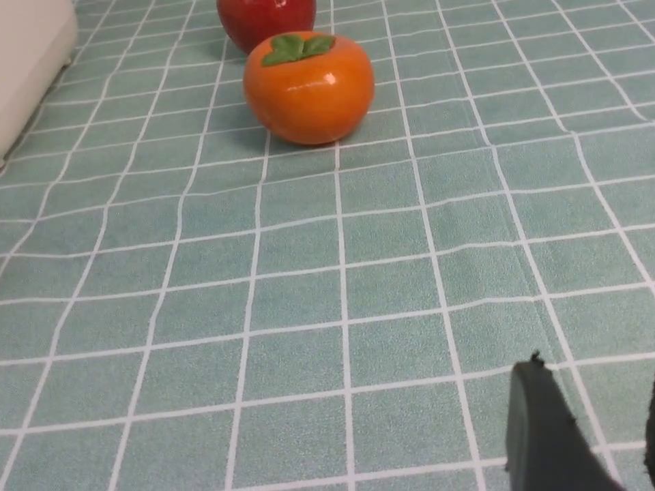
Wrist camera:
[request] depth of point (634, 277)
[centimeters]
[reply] 28.8
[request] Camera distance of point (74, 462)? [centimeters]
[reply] 26.5
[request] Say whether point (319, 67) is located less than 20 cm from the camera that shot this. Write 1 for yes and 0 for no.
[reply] 0
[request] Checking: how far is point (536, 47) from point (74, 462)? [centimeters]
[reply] 42.2
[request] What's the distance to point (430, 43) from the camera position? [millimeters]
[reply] 512
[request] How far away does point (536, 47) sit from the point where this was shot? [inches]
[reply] 18.9
